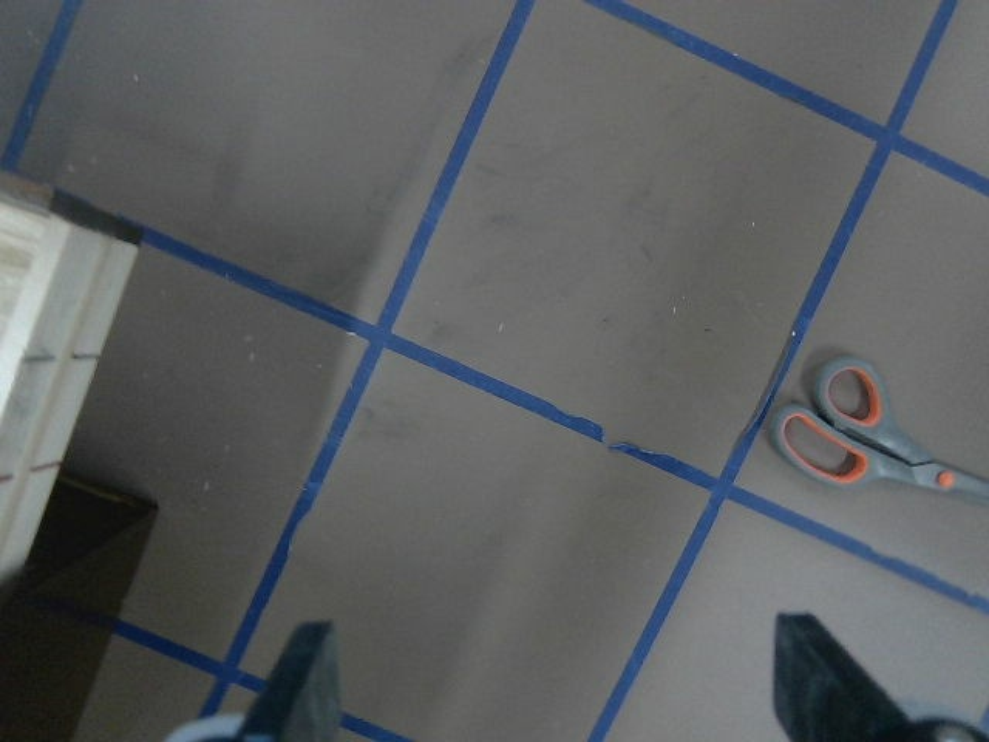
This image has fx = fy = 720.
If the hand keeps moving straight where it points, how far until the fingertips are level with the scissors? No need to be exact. 296 millimeters
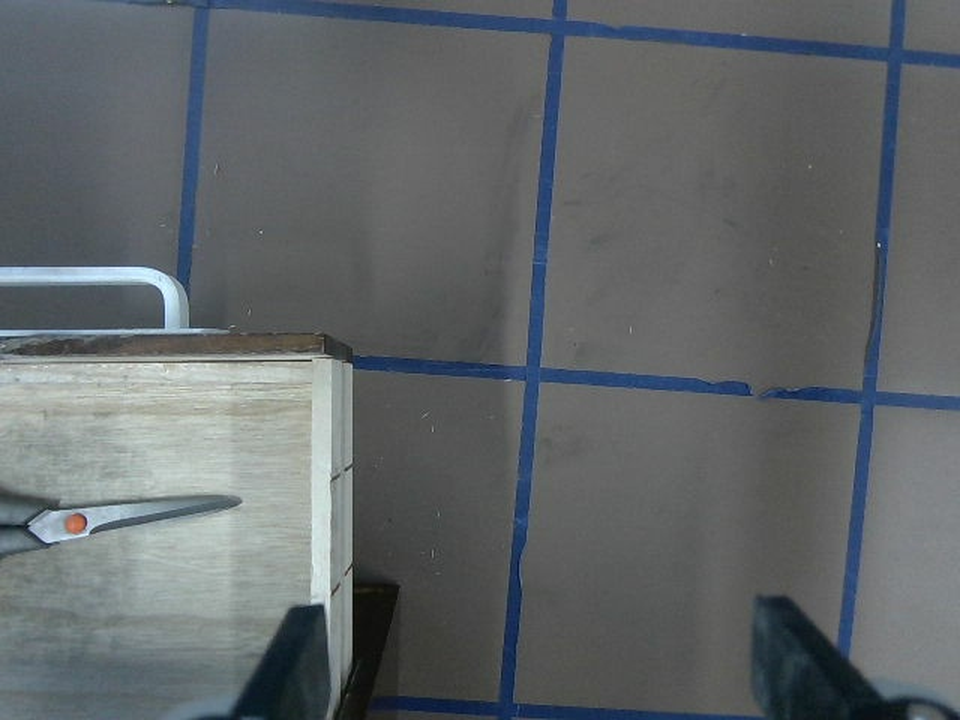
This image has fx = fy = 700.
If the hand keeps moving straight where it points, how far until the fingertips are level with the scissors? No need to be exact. 187 millimeters
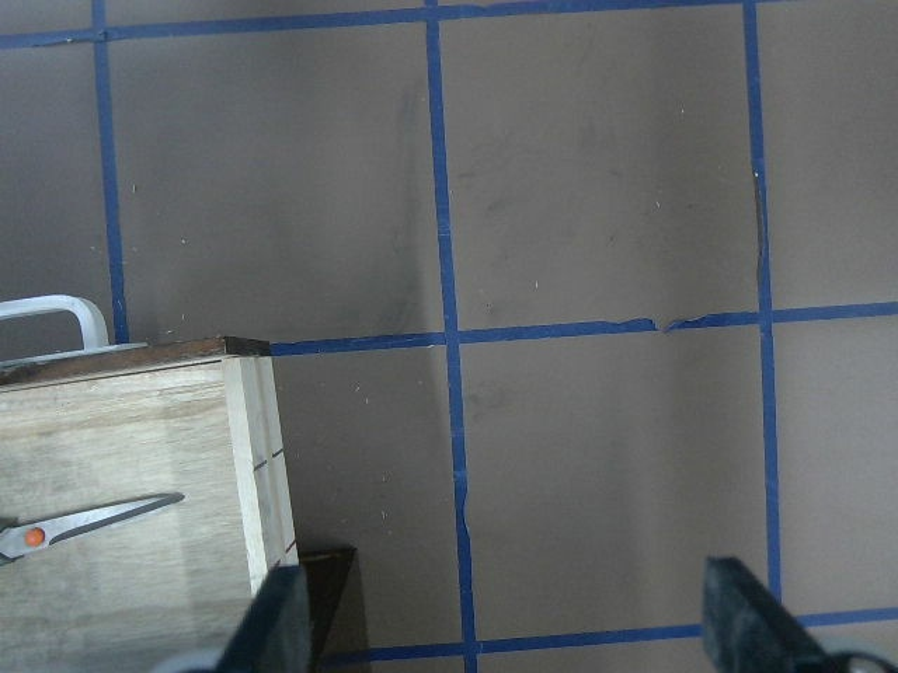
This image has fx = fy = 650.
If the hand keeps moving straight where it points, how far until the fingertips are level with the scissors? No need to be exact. 191 millimeters
